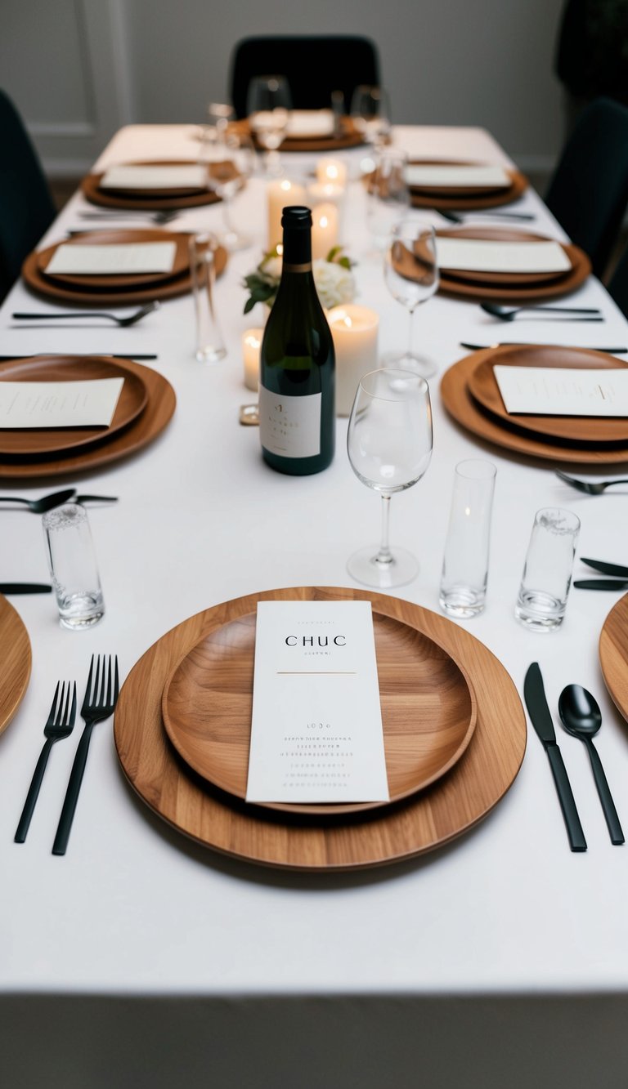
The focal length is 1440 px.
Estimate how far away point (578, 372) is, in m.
1.706
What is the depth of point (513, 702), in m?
1.194
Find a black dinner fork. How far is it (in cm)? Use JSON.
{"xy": [90, 716], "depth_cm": 119.9}
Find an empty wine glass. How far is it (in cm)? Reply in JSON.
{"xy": [388, 460], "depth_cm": 129.2}
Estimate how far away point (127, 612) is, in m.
1.325
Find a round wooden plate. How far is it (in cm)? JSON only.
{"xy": [320, 832], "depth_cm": 107.7}
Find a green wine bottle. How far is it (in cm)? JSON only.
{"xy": [297, 363], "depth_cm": 146.6}
